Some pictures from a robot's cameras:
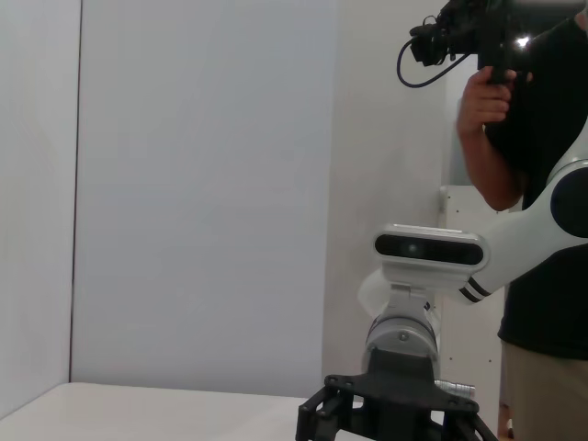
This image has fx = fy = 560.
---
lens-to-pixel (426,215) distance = 70.5 in
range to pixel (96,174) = 33.4 in
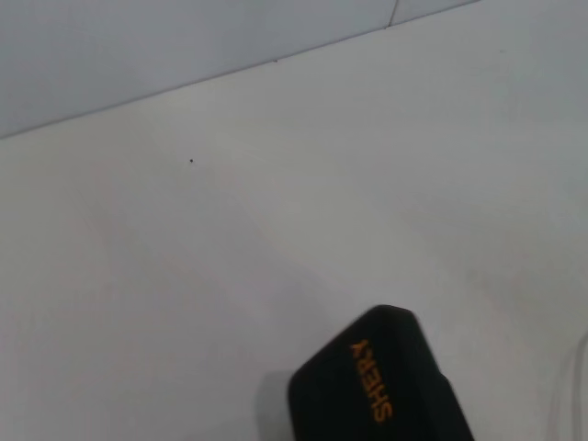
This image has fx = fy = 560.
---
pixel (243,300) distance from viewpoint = 11.7 in
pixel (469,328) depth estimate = 12.3 in
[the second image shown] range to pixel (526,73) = 20.6 in
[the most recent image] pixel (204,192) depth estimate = 13.7 in
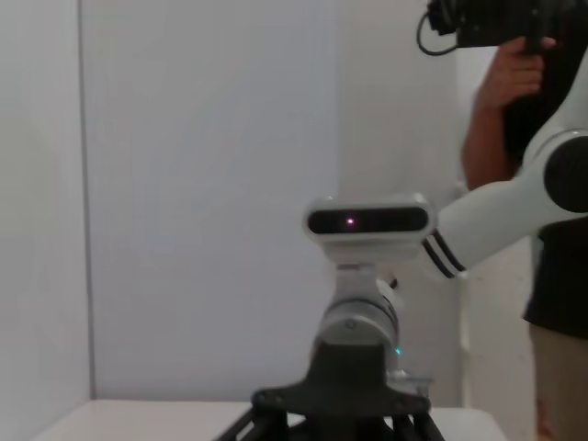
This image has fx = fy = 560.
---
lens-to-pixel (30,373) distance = 27.7 in
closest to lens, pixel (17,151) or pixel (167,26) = Pixel (17,151)
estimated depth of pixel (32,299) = 28.0 in
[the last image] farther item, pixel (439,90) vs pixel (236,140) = Pixel (439,90)
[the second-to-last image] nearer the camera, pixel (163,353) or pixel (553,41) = Pixel (163,353)
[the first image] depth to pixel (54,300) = 31.6 in
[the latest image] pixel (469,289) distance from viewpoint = 68.6 in
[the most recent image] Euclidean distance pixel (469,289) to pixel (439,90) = 24.8 in
